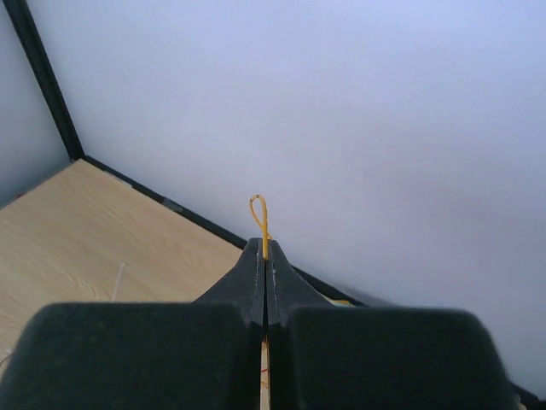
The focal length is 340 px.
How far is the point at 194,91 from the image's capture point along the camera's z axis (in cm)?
56.5

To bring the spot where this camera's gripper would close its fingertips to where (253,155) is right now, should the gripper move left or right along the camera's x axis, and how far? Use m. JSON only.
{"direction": "left", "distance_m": 0.032}

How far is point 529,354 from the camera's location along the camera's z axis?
0.576m

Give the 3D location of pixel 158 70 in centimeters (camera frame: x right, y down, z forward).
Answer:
(-20.2, -23.6, 57.7)

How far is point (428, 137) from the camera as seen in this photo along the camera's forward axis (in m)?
0.420

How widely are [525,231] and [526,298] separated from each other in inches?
5.32

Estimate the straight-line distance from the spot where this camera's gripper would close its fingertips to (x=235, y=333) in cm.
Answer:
10.7

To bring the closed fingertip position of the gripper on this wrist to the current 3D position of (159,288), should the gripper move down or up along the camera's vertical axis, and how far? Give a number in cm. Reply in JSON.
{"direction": "down", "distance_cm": 14.3}

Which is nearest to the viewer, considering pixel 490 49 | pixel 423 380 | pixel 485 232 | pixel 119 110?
pixel 423 380

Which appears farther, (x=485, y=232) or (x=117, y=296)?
(x=117, y=296)

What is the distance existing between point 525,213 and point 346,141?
246mm

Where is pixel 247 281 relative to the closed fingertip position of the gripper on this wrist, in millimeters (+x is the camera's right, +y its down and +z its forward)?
(-2, 3, -54)

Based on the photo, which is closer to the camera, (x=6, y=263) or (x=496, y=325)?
(x=496, y=325)

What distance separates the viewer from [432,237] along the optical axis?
517mm

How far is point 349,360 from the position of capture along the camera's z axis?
0.101ft

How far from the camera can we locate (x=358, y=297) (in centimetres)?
71.6

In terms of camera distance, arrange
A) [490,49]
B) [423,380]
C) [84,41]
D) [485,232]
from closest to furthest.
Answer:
1. [423,380]
2. [490,49]
3. [485,232]
4. [84,41]

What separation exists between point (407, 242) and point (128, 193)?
0.638 meters

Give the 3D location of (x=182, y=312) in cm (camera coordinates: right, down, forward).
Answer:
(-1.0, 1.1, 3.4)

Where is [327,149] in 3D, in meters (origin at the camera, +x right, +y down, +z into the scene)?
(0.079, -0.086, 0.508)

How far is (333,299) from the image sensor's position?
710mm

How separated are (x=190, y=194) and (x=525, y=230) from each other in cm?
63.1

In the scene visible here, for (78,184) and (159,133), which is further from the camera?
(78,184)

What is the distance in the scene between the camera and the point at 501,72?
1.112 ft

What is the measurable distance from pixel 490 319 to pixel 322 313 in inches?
26.50

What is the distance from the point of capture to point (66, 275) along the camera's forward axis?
2.156 ft

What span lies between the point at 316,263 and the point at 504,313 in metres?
0.338
